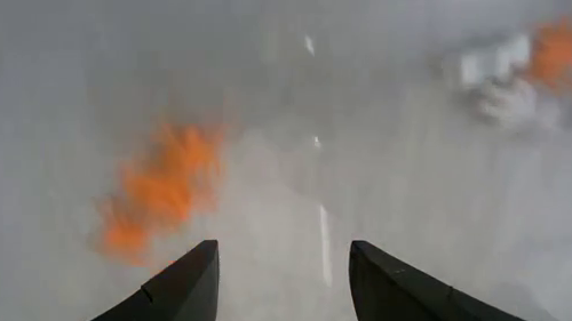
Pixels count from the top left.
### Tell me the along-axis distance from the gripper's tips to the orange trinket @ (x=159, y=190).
1.9 in

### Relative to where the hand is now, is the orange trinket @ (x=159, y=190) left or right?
Left

